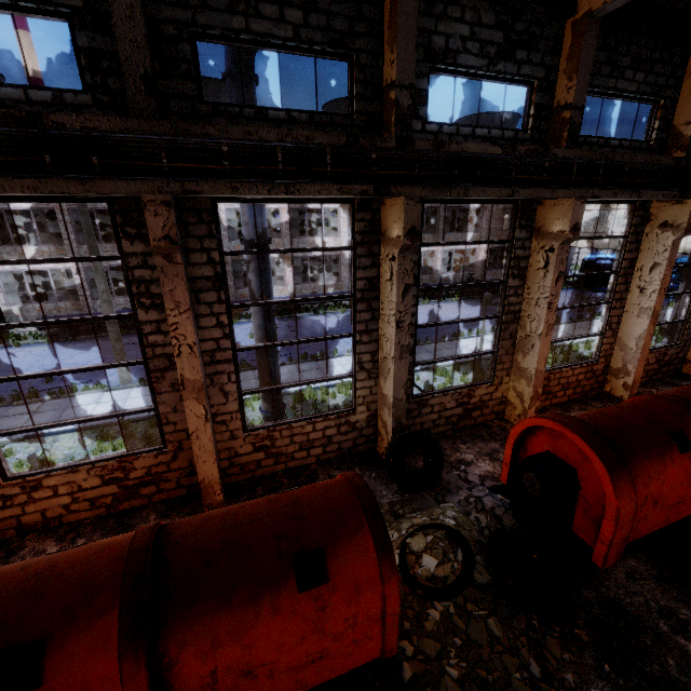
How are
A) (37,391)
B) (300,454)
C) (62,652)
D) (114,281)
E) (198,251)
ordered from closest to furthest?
(62,652), (198,251), (300,454), (37,391), (114,281)

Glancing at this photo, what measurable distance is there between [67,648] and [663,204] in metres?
15.7

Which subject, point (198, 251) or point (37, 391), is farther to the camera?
point (37, 391)

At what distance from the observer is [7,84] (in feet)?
16.9

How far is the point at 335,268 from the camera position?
126ft

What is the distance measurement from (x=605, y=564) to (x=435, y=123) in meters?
9.21

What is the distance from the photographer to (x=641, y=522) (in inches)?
260

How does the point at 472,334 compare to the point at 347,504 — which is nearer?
the point at 347,504

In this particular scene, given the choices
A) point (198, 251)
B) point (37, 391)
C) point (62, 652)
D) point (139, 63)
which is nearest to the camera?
point (62, 652)

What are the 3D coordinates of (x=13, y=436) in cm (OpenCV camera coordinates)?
(-1092, 300, 1136)

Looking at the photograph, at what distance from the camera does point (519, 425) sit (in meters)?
7.55

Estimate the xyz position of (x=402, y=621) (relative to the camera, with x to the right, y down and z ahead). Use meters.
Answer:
(0.91, 4.41, 5.52)

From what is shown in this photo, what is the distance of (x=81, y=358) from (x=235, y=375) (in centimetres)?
1528

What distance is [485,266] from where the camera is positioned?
3284 cm

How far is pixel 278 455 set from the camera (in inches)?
341

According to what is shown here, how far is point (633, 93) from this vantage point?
897cm

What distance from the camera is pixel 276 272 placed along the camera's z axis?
120 feet

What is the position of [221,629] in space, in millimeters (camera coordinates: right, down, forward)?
(-1422, 3273, 3975)

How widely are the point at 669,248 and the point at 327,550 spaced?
12562 mm

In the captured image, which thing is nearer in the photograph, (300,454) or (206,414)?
(206,414)

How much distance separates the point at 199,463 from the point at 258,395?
6.22 m

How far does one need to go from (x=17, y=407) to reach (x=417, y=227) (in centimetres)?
1597

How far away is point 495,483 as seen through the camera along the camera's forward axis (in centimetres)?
839
